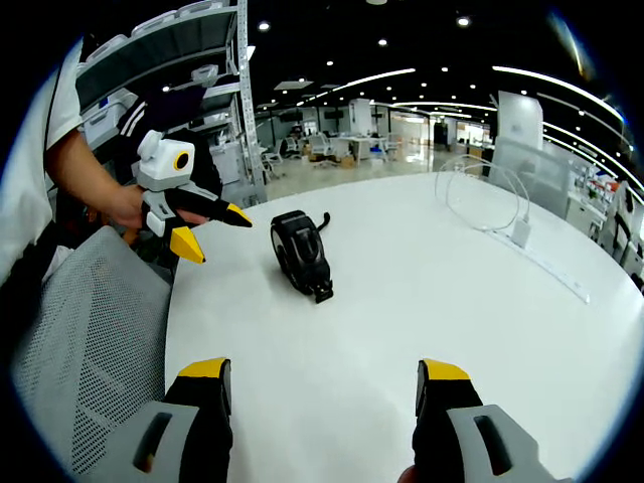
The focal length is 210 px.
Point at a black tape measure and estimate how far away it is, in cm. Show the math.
Position in the image: (296, 238)
Edge pixels: (299, 210), (303, 293)
Size in pixels = √((303 - 299)² + (293 - 210)²) = 83 px
True size ≈ 9.9 cm
Distance = focal length × true size / size in pixels = 210 × 9.9 / 83 = 25.0 cm
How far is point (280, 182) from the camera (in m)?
3.732
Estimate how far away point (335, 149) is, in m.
4.475
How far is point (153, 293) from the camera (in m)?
0.248
